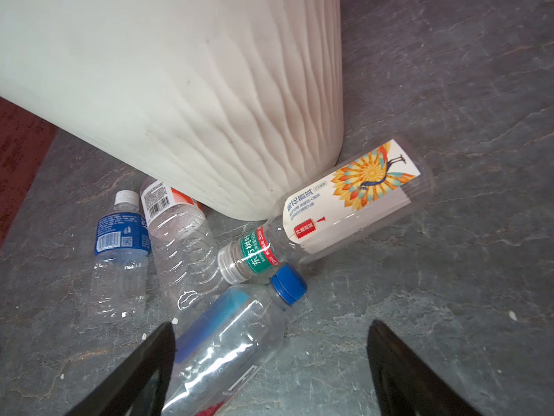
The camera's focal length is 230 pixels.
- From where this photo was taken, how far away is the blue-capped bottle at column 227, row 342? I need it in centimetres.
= 19
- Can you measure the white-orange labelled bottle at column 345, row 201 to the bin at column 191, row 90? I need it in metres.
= 0.14
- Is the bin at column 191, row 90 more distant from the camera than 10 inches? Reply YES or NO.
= NO
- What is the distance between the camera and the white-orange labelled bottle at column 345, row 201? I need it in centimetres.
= 20
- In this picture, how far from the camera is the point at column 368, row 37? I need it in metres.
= 0.33
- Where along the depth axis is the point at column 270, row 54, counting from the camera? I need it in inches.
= 5
